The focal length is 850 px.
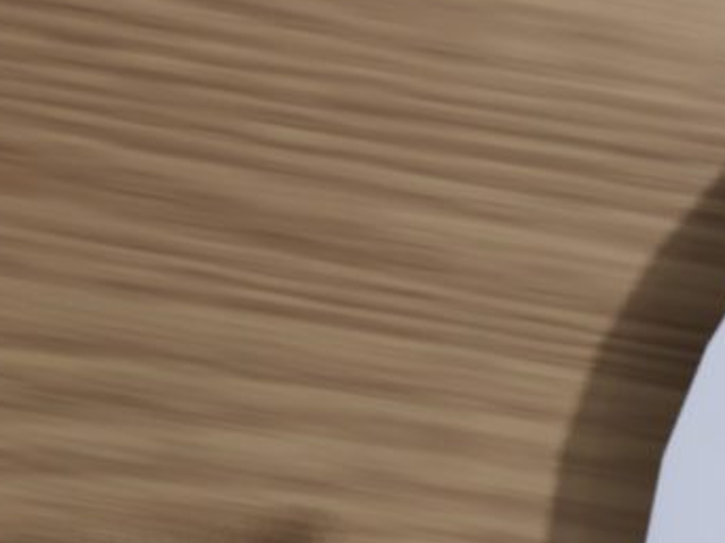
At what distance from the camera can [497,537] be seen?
0.164 m

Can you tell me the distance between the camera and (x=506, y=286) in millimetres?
153

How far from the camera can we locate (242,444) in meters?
0.166

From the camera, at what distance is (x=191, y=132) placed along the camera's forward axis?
0.155m

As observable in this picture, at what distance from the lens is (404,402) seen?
0.525ft

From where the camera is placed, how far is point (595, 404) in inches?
6.13

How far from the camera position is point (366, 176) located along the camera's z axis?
0.152 m

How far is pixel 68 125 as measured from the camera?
0.157 m

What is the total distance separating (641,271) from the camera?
15.0 centimetres
